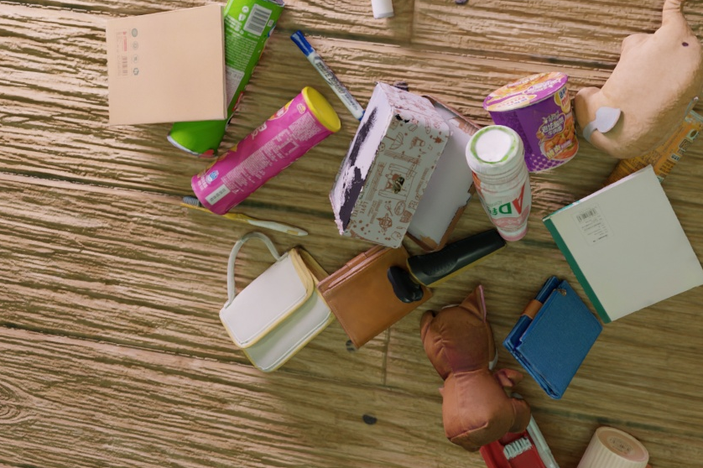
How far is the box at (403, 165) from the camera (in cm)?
98.9
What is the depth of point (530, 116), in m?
0.917
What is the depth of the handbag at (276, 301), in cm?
109.9
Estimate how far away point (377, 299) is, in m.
1.043
